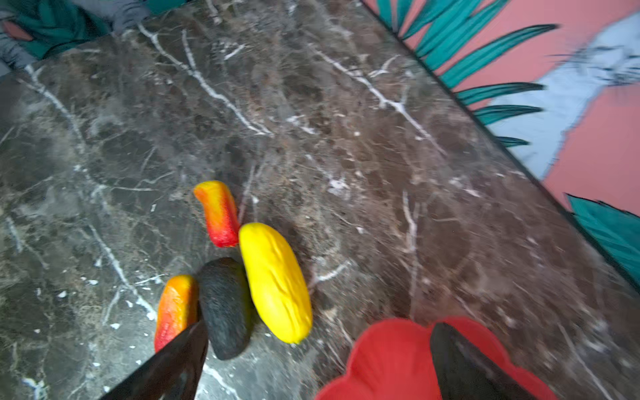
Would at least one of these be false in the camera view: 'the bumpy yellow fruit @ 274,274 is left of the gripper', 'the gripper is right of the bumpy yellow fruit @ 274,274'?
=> no
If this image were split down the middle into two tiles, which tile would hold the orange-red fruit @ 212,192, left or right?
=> left
